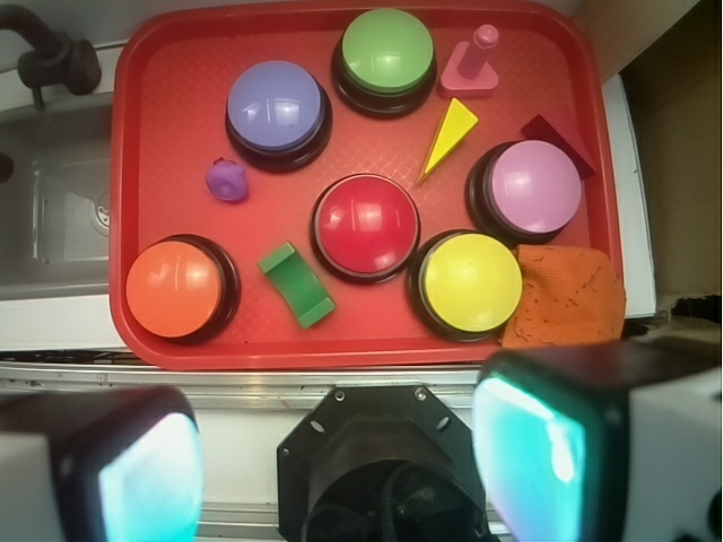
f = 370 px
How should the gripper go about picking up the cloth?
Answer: It should pinch a loose edge or fold of the fabric and lift it gently.
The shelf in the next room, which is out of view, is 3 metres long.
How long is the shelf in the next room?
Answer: The shelf in the next room is 3 metres long.
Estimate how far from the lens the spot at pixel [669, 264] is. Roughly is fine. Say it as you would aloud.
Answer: thirty centimetres
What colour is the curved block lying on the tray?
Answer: The curved block is green.
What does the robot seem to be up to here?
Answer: It seems to be getting ready to press the buttons or pick up the small items on the tray.
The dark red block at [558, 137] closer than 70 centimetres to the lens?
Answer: yep
